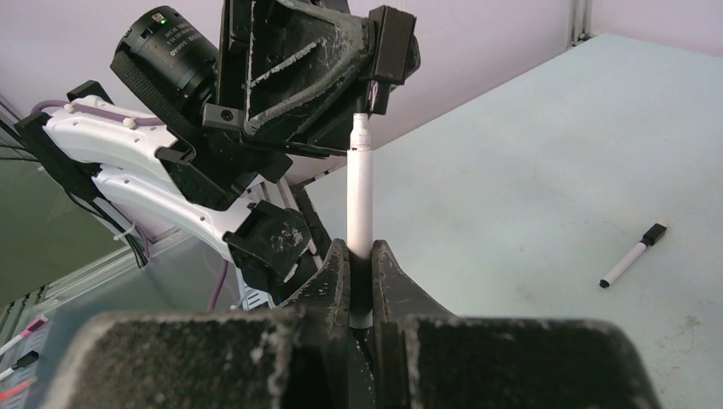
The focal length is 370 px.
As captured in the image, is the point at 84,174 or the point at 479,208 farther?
the point at 479,208

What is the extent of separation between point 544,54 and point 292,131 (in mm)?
861

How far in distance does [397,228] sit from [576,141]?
1.015ft

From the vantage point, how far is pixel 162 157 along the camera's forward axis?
0.298 m

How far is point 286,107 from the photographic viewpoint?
0.484ft

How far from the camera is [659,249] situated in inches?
15.79

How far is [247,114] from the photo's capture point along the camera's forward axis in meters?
0.167

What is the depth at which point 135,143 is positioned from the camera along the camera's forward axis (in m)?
0.336

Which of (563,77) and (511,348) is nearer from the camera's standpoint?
(511,348)

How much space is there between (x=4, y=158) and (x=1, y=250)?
10.62 inches

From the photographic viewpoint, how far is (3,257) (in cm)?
68.8

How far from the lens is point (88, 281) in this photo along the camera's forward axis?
0.672 metres

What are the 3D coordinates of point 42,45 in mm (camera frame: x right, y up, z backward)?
(-440, 218, -496)

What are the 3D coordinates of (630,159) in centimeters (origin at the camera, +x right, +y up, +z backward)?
(36.8, 6.3, -50.3)

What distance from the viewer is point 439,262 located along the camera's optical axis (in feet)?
1.567

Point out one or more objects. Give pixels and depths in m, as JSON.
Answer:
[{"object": "table", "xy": [511, 153], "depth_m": 0.584}]

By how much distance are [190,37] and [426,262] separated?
14.38 inches

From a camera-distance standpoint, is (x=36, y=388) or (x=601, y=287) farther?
(x=36, y=388)
